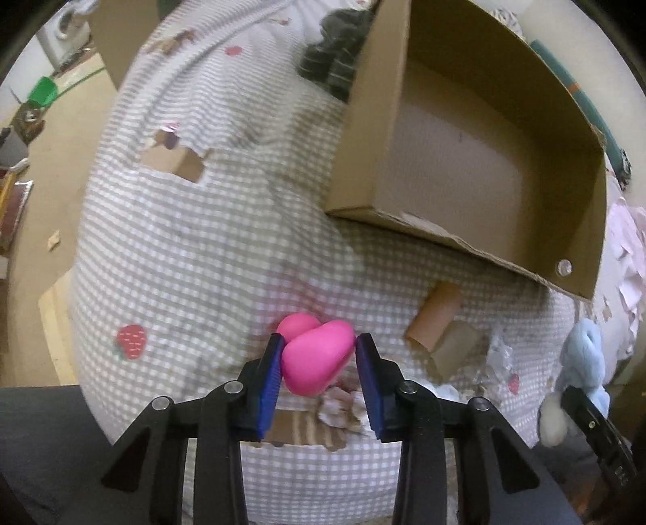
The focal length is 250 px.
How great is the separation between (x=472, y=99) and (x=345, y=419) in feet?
1.037

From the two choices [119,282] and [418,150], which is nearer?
[119,282]

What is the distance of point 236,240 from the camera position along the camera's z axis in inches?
5.80

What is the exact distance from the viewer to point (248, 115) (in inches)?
6.90

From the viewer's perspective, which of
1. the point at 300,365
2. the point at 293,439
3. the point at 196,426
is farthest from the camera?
the point at 293,439

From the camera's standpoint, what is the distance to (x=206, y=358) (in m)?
0.135

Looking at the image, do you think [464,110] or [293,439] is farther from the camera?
[464,110]

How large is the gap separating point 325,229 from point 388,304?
0.064m

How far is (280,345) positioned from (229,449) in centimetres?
6.4

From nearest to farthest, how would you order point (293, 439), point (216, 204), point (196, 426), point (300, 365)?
1. point (196, 426)
2. point (300, 365)
3. point (293, 439)
4. point (216, 204)

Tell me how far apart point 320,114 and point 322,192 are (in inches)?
3.05

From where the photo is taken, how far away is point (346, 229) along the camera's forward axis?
0.533 ft

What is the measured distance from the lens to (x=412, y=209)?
7.20 inches

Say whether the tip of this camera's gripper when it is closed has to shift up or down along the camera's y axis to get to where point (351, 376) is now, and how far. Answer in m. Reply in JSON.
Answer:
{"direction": "down", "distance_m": 0.032}

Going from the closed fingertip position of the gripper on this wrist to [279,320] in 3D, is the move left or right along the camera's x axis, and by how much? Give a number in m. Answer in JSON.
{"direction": "left", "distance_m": 0.024}

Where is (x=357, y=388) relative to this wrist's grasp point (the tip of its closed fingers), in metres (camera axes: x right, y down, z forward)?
(0.025, 0.041, 0.023)

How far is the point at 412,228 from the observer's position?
0.100 metres

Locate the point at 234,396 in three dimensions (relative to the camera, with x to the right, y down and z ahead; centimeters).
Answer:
(-2.8, 4.0, 7.1)

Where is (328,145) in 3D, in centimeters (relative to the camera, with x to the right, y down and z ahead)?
(0.7, -10.2, 17.8)

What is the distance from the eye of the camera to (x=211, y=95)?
0.165m

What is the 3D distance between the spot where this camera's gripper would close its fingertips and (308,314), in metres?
0.016

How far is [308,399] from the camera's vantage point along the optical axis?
0.145 meters

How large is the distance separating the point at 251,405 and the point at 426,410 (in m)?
0.056

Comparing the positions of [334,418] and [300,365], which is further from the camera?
[334,418]

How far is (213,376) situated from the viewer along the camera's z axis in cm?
13.3

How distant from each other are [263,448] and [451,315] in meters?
0.158

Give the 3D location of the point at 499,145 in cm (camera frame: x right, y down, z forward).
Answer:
(19.4, -14.0, 19.0)
